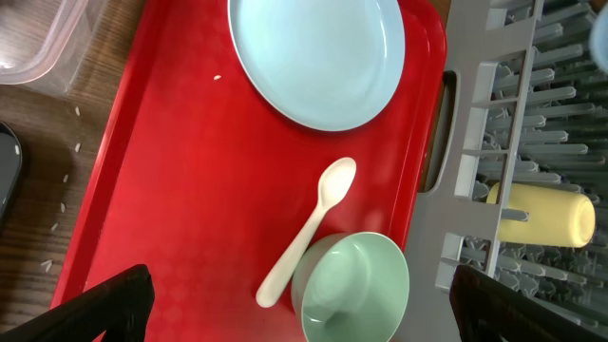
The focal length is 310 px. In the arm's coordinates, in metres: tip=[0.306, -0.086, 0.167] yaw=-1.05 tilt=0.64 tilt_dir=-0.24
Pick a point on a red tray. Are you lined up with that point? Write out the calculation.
Red tray: at (199, 202)
Where the gripper would land if it went straight down: (204, 210)
Offset right in the picture: about -0.003 m
Offset up in the picture: about 0.006 m
Picture right, in the arm's axes = (cos(yaw), sin(yaw)) = (cos(-1.05), sin(-1.05)) = (0.498, -0.867)
Picture up, in the arm's axes = (-sin(yaw), cos(yaw)) = (0.867, 0.498)
Move = offset right * picture right + offset up * picture up = -0.003 * (0.498, -0.867) + 0.006 * (0.867, 0.498) = (0.004, 0.006) m
New position = tip + move = (0.306, -0.086) + (0.004, 0.006) = (0.310, -0.080) m
Distance to move = sqrt(0.004^2 + 0.006^2) = 0.007 m
Lined up (within 0.02 m)? 0.007 < 0.02, so yes
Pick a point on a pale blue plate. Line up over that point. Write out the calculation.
Pale blue plate: at (319, 47)
Where the gripper would land if it went straight down: (204, 210)
Offset right in the picture: about 0.105 m
Offset up in the picture: about 0.151 m
Picture right, in the arm's axes = (cos(yaw), sin(yaw)) = (cos(-1.05), sin(-1.05)) = (0.498, -0.867)
Picture up, in the arm's axes = (-sin(yaw), cos(yaw)) = (0.867, 0.498)
Move = offset right * picture right + offset up * picture up = 0.105 * (0.498, -0.867) + 0.151 * (0.867, 0.498) = (0.183, -0.016) m
New position = tip + move = (0.306, -0.086) + (0.183, -0.016) = (0.489, -0.102) m
Distance to move = sqrt(0.183^2 + (-0.016)^2) = 0.184 m
Lined up before moving (within 0.02 m)? 0.184 >= 0.02, so no
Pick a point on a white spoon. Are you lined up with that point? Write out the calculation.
White spoon: at (338, 174)
Where the gripper would land if it went straight down: (204, 210)
Offset right in the picture: about 0.124 m
Offset up in the picture: about 0.030 m
Picture right, in the arm's axes = (cos(yaw), sin(yaw)) = (cos(-1.05), sin(-1.05)) = (0.498, -0.867)
Picture up, in the arm's axes = (-sin(yaw), cos(yaw)) = (0.867, 0.498)
Move = offset right * picture right + offset up * picture up = 0.124 * (0.498, -0.867) + 0.030 * (0.867, 0.498) = (0.088, -0.093) m
New position = tip + move = (0.306, -0.086) + (0.088, -0.093) = (0.394, -0.179) m
Distance to move = sqrt(0.088^2 + (-0.093)^2) = 0.128 m
Lined up (within 0.02 m)? 0.128 >= 0.02, so no
